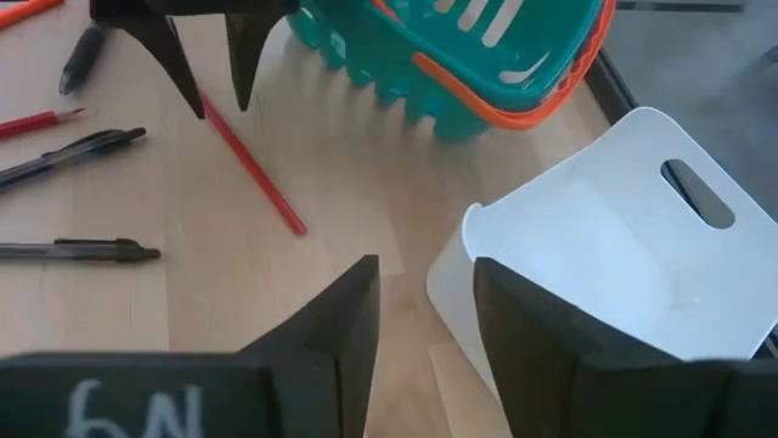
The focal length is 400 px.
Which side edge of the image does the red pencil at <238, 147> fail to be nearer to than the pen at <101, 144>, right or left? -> left
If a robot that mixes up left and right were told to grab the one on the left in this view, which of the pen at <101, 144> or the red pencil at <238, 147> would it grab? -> the red pencil
